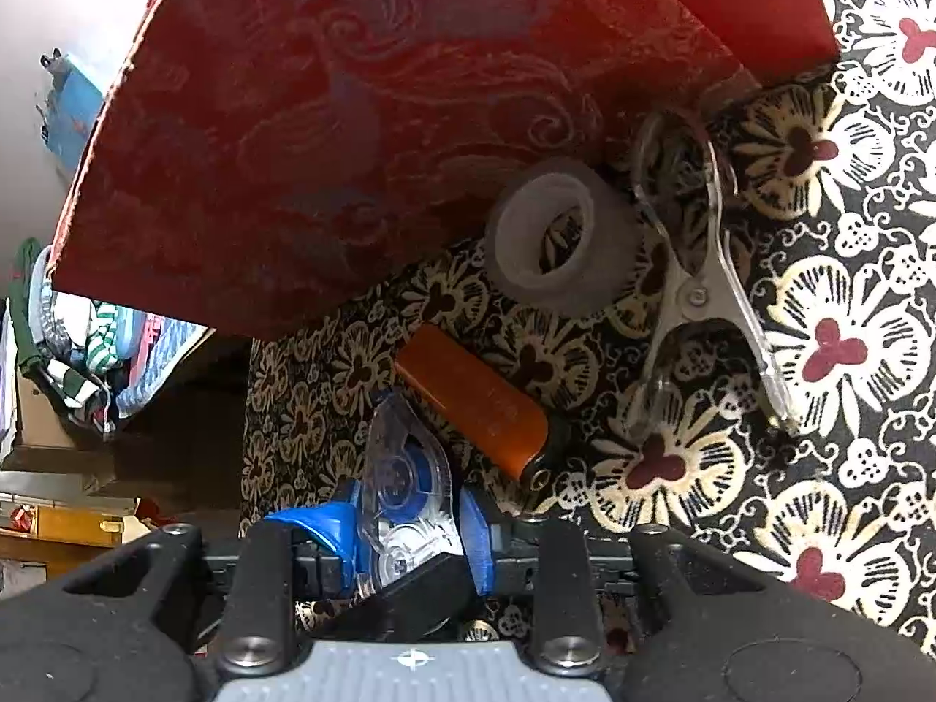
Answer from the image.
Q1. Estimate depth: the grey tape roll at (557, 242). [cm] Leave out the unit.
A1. 15

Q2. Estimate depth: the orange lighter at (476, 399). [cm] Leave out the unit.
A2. 15

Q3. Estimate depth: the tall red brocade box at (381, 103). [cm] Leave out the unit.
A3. 12

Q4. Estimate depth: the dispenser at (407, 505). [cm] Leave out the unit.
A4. 17

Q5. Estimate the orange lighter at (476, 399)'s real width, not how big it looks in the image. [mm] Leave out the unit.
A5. 20

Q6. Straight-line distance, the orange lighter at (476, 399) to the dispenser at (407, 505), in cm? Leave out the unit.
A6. 4

